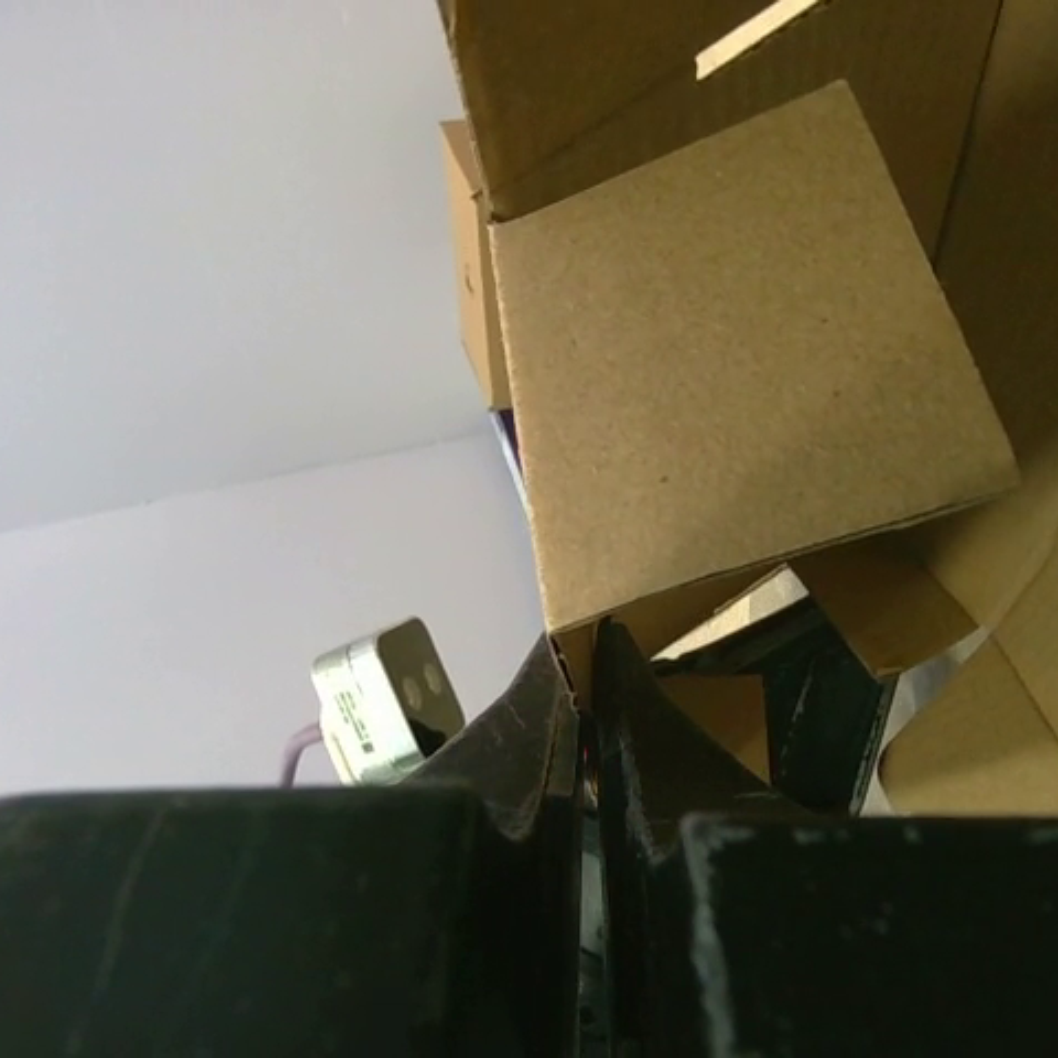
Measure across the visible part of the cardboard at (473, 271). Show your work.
Actual size ≈ 19.7 cm
Edges: (454, 123), (491, 409)
Apparent size = √((491 − 454)² + (409 − 123)²) = 288 px
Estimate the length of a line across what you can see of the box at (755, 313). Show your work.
Actual size ≈ 5.7 cm
Edges: (505, 355), (936, 283)
Apparent size = √((936 − 505)² + (355 − 283)²) = 437 px
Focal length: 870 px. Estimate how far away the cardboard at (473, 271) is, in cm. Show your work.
Depth = focal length × actual size ÷ apparent size = 870 × 19.7 ÷ 288 = 59.5 cm
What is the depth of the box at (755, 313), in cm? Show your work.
Depth = focal length × actual size ÷ apparent size = 870 × 5.7 ÷ 437 = 11.3 cm
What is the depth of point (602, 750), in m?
0.096
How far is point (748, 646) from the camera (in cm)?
25.4
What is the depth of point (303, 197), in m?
0.646
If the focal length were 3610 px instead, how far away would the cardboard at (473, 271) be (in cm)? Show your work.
Depth = focal length × actual size ÷ apparent size = 3610 × 19.7 ÷ 288 = 246.9 cm
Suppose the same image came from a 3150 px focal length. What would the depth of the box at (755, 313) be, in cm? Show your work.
Depth = focal length × actual size ÷ apparent size = 3150 × 5.7 ÷ 437 = 41.1 cm
